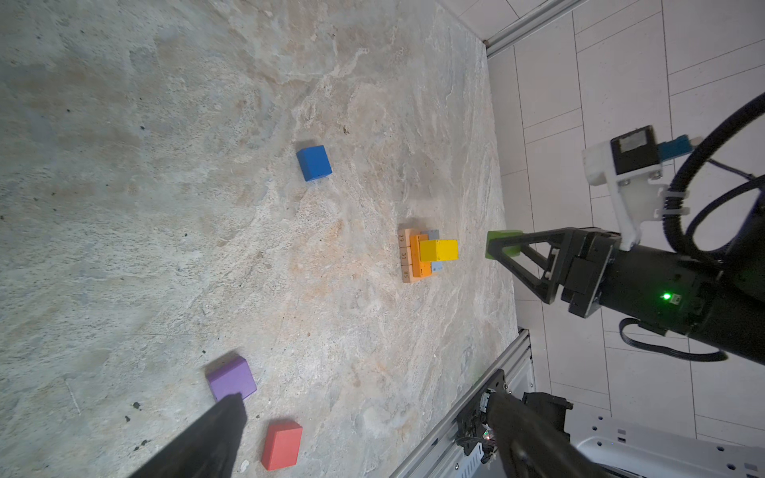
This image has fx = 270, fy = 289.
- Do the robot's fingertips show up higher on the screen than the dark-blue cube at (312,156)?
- No.
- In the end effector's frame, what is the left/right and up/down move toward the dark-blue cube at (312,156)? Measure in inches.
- Move the gripper 2.3 in left and 1.8 in up.
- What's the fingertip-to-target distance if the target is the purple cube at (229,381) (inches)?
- The purple cube at (229,381) is 7.0 in away.
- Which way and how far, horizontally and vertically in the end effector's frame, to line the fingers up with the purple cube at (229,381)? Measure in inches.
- To center the purple cube at (229,381) on the tool axis, the gripper moves 4.5 in left and 3.9 in down.
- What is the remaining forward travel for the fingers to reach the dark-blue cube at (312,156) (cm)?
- Roughly 24.4 cm.
